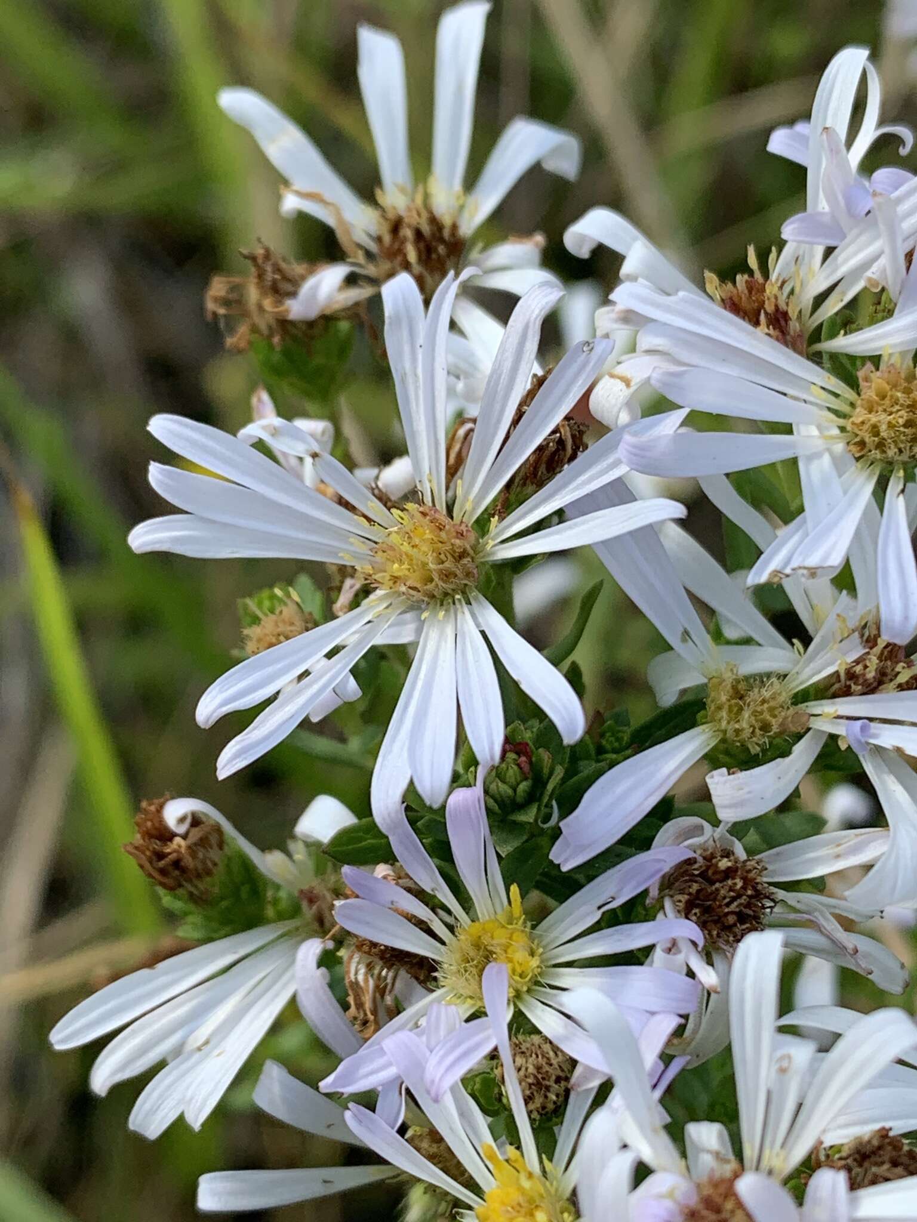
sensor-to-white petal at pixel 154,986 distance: 12 centimeters
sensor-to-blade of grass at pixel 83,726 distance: 17 centimeters
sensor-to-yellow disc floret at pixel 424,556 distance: 11 centimeters
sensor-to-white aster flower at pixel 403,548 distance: 11 centimeters
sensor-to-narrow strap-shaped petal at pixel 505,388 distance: 11 centimeters
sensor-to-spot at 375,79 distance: 15 centimeters
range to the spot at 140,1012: 11 centimeters
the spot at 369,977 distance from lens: 11 centimeters
